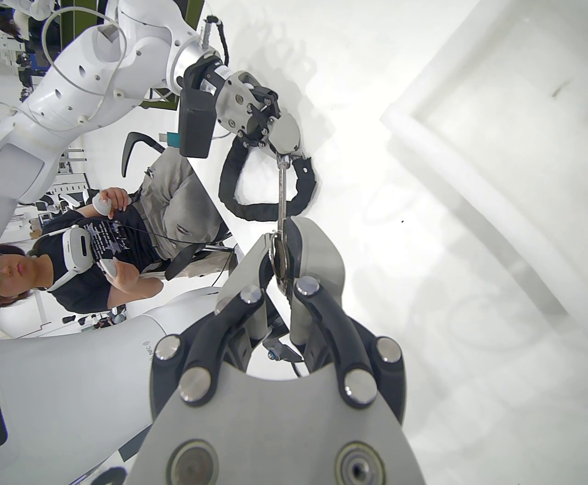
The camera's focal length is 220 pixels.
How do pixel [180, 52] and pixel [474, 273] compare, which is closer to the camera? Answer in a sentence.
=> Checking pixel [180, 52] against pixel [474, 273], the one with less depth is pixel [474, 273].
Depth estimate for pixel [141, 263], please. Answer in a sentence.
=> The camera sees pixel [141, 263] at a depth of 87.3 cm.
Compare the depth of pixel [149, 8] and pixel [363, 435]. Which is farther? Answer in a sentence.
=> Of pixel [149, 8] and pixel [363, 435], the more distant from the viewpoint is pixel [149, 8].
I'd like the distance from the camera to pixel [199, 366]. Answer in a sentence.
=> In this image, the depth of pixel [199, 366] is roughly 6.1 cm.
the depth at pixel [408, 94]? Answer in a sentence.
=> By my estimate, pixel [408, 94] is 19.2 cm from the camera.
